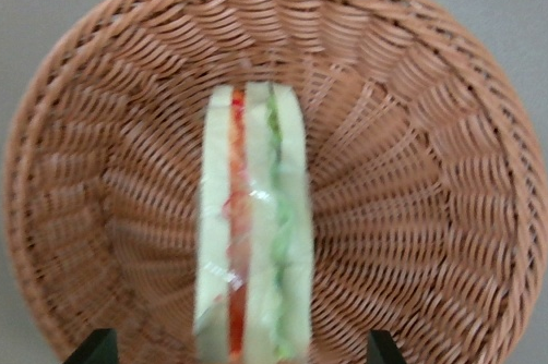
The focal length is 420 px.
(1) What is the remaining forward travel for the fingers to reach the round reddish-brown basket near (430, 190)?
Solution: 94 mm
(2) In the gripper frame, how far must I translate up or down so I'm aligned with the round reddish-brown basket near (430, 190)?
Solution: up by 44 mm
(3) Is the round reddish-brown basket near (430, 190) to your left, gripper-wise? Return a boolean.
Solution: false
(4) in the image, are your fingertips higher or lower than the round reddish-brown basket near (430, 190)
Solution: lower
